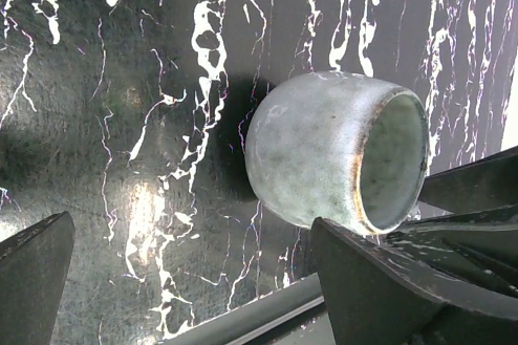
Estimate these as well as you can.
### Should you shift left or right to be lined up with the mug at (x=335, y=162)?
Right

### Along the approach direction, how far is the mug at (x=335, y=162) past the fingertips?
5.3 centimetres

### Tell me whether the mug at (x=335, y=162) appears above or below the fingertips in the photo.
Above

